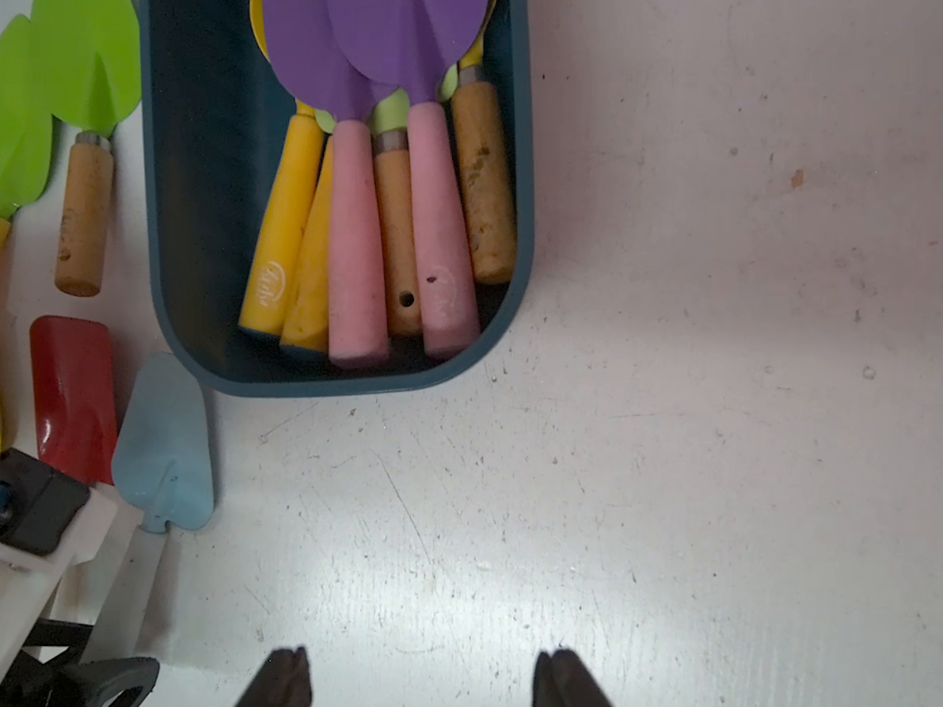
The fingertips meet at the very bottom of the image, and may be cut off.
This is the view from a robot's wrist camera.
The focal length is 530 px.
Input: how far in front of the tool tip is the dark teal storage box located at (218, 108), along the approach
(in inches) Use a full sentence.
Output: To be level with the dark teal storage box located at (218, 108), the gripper must still advance 9.1 inches.
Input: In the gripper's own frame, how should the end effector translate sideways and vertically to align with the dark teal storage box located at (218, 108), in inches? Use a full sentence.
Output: It's 4.3 inches left and 3.2 inches up in the gripper's frame.
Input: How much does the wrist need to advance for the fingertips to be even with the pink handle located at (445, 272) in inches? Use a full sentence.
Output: The approach-axis offset between the TCP and the pink handle located at (445, 272) is 6.1 inches.
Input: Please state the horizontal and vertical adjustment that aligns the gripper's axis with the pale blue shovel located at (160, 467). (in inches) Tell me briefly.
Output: Move 6.1 inches left and 3.4 inches down.
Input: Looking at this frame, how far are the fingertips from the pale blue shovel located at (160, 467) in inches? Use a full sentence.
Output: Distance from the claw tips to the pale blue shovel located at (160, 467) is estimated at 10.0 inches.
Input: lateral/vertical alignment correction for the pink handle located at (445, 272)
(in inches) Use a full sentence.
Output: In the wrist camera view, aligning the jaws with the pink handle located at (445, 272) takes a move of 0.1 inches right and 1.0 inches up.
